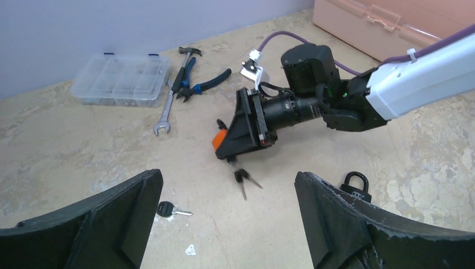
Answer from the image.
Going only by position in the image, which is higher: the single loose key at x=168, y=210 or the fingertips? the fingertips
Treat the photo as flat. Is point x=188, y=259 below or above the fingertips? below
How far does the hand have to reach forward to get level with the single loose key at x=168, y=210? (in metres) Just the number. 0.104
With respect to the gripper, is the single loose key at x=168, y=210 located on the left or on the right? left
